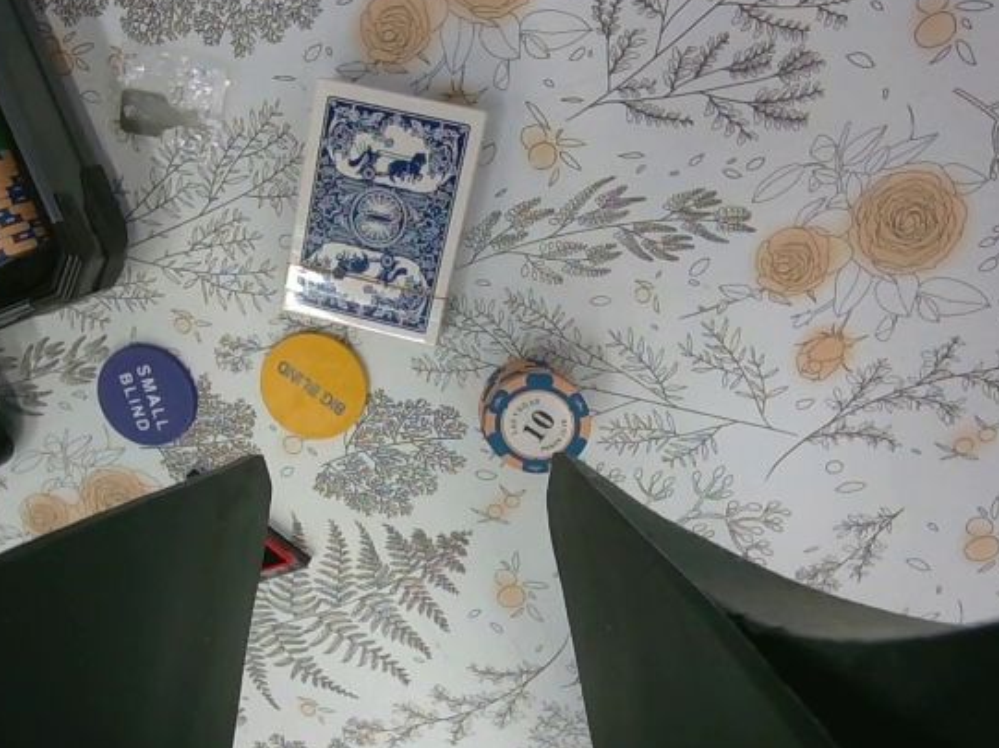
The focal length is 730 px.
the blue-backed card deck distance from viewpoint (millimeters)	271
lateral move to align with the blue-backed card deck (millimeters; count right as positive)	-6
